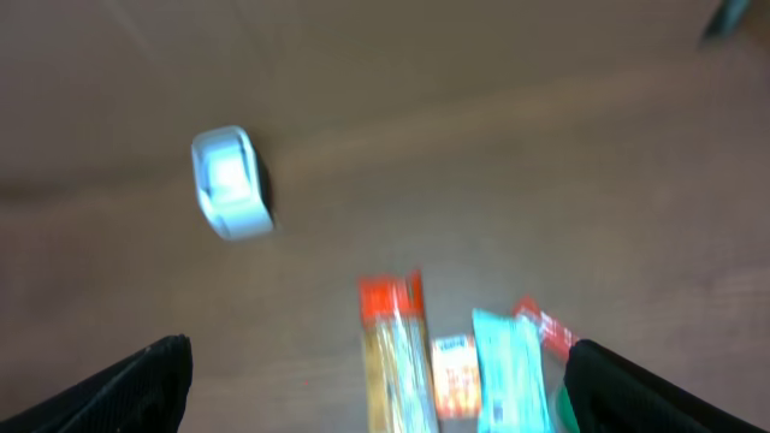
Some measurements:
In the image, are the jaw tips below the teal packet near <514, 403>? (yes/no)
No
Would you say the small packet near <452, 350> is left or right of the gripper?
Right
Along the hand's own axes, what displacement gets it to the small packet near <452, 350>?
Right by 8.3 centimetres, down by 26.9 centimetres, forward by 28.4 centimetres
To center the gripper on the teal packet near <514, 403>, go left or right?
Right
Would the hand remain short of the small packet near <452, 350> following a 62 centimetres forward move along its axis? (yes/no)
No
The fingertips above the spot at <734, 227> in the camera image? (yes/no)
No
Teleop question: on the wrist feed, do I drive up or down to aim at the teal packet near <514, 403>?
Down
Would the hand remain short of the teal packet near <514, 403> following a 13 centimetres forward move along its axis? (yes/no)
Yes
